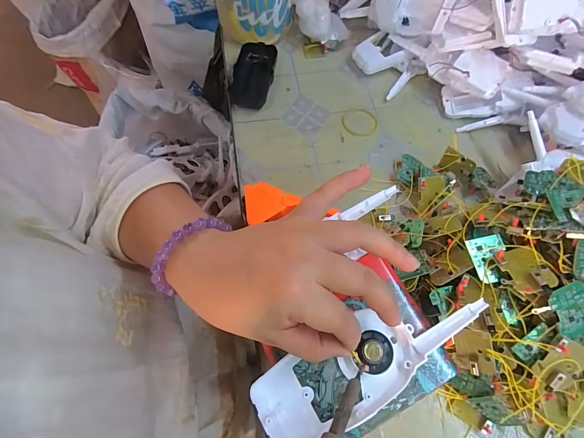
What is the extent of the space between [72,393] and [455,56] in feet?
1.76

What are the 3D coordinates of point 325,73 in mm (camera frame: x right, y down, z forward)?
(52, -217, 488)

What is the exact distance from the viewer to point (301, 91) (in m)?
0.47

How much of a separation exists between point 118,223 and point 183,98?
54.1cm

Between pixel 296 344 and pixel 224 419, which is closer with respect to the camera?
pixel 296 344

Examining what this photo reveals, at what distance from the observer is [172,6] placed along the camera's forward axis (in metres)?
0.65

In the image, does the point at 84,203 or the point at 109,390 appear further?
the point at 84,203

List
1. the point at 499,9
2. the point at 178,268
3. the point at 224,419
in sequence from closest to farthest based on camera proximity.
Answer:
the point at 178,268, the point at 224,419, the point at 499,9

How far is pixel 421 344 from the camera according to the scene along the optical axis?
209mm

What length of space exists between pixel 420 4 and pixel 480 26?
0.09 metres

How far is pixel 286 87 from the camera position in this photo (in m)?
0.47

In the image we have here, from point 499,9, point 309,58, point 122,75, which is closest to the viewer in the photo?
point 499,9

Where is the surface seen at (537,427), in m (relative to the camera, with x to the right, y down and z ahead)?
(0.225, 0.191, 0.273)

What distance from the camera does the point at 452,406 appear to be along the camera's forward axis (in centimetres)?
28.1

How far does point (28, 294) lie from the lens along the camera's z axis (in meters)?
0.20

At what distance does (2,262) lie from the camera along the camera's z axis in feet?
0.62

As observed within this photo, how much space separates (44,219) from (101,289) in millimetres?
63

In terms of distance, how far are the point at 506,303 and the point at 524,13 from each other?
1.088 ft

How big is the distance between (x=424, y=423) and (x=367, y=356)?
141 millimetres

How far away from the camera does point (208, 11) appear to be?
0.66 m

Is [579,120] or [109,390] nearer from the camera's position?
[109,390]

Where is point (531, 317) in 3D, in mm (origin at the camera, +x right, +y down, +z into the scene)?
(213, 88, 269)

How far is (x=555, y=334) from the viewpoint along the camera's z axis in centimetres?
25.1
